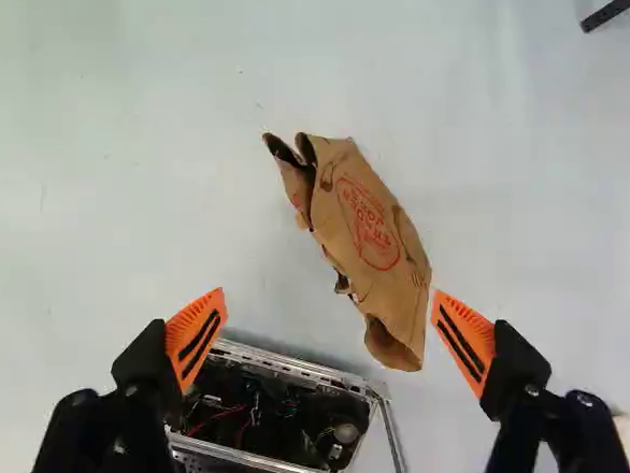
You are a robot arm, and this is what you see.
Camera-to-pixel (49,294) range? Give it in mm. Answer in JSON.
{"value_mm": 718}

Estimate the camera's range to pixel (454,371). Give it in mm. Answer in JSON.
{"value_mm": 693}

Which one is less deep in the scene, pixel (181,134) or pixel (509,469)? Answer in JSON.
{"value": "pixel (509,469)"}

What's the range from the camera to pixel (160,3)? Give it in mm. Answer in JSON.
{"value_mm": 563}

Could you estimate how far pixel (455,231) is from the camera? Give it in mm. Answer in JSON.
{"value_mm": 615}

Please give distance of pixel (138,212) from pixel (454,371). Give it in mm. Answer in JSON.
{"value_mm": 940}

